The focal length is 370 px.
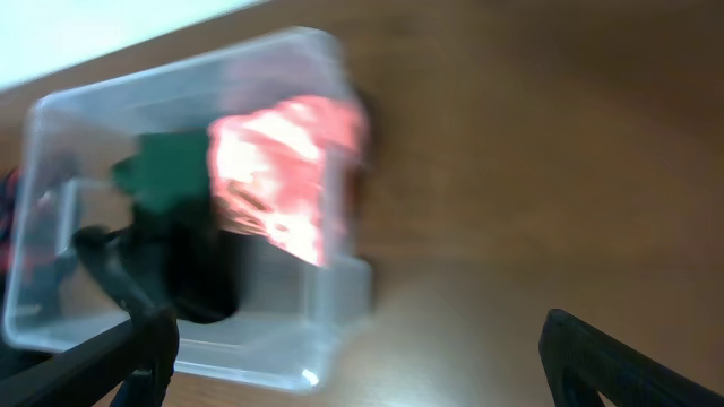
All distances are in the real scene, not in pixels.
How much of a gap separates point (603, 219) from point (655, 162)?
62 mm

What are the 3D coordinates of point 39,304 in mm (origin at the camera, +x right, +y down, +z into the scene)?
(-361, 116, 411)

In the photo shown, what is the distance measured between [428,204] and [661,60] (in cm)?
23.3

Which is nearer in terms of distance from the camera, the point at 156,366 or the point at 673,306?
the point at 156,366

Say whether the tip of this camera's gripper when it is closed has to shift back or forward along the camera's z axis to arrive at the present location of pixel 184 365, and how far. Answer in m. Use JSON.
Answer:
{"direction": "forward", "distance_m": 0.206}

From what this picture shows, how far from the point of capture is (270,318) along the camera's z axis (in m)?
0.418

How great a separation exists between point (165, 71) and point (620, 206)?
429 mm

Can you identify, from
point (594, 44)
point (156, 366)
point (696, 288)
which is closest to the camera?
point (156, 366)

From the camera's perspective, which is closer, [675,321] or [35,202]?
[675,321]

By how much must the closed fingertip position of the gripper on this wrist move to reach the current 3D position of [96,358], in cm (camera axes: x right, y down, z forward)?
(-4.7, -0.6, -2.9)

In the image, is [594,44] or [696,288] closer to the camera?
[696,288]

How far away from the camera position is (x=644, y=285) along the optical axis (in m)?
0.295

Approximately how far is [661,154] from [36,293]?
0.640 metres

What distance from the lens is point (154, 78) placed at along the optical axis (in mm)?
360

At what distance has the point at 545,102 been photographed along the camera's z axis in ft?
1.119

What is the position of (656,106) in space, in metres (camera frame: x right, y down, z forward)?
(0.252, -0.081, 0.308)

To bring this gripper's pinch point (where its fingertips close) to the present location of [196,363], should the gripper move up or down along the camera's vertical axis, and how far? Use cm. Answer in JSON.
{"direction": "down", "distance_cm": 9.9}

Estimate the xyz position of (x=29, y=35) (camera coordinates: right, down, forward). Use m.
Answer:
(-0.512, -0.259, 0.567)

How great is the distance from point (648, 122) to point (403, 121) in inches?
8.52

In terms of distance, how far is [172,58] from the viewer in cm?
54.4

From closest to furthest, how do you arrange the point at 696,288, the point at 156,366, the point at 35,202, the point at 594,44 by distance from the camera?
1. the point at 156,366
2. the point at 696,288
3. the point at 594,44
4. the point at 35,202

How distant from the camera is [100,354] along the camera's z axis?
0.220 feet

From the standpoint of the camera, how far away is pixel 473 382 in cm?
33.4

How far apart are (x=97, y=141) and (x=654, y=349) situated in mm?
625

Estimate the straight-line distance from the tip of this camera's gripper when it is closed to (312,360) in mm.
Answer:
181

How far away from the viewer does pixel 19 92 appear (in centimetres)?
69.5

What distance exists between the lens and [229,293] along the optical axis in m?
0.420
